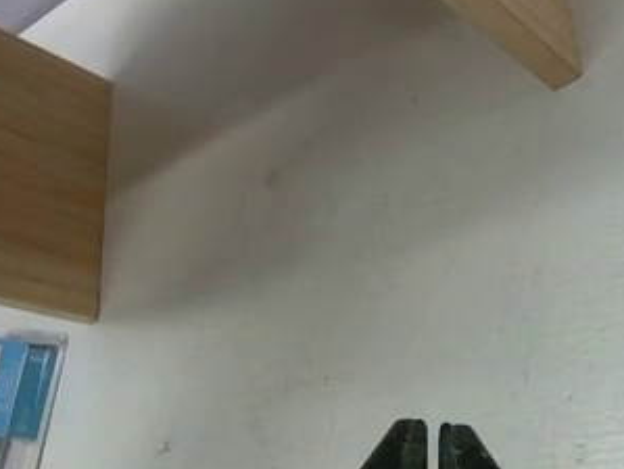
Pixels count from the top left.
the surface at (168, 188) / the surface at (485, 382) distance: 31 centimetres
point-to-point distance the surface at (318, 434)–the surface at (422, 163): 14 centimetres
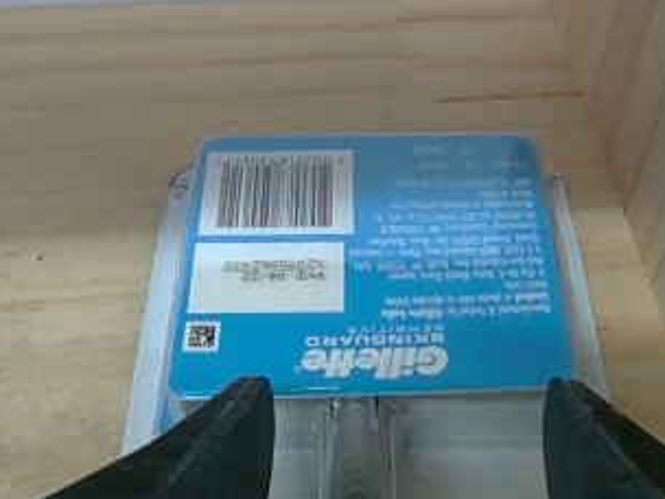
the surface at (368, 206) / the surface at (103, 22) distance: 13 centimetres
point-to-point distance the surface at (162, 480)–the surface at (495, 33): 21 centimetres
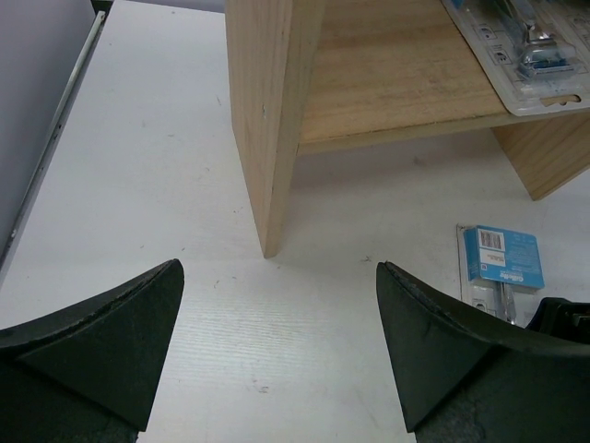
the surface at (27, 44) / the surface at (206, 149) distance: 25 centimetres
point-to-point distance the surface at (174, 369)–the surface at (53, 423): 32 centimetres
